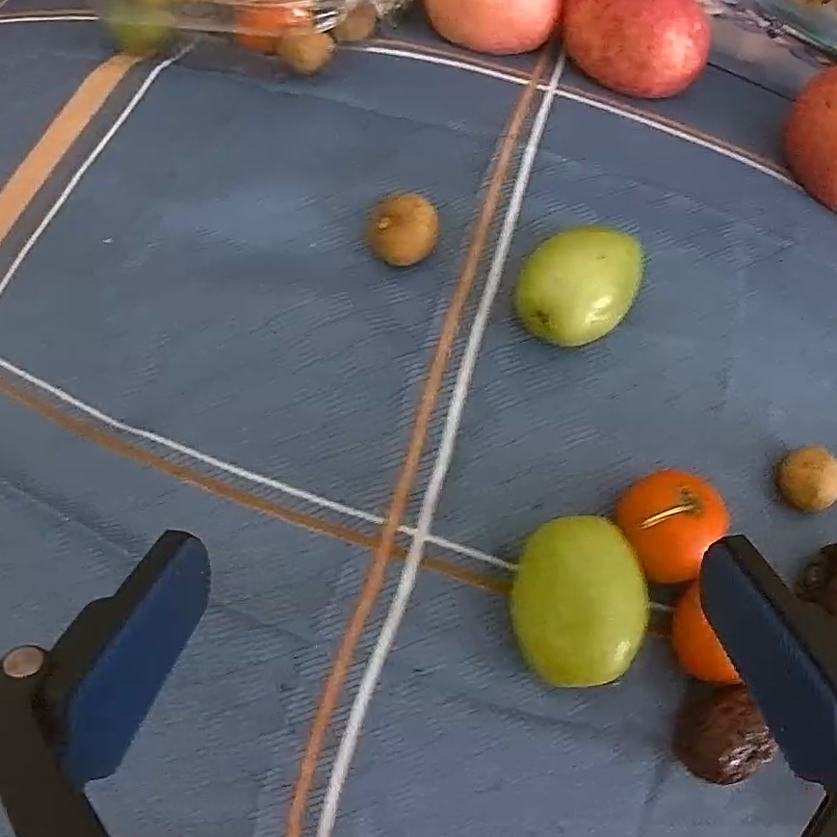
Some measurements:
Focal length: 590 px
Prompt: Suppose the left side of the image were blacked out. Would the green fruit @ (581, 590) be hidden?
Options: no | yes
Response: no

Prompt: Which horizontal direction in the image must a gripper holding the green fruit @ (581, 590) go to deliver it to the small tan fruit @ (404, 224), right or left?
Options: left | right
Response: left

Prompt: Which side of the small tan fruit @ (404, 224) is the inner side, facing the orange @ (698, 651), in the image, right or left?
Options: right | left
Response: right

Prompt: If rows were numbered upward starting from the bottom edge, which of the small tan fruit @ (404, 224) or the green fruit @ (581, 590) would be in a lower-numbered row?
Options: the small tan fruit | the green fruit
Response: the green fruit

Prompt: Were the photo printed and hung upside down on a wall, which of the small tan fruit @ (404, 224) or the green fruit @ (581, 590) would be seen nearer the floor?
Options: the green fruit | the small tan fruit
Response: the small tan fruit

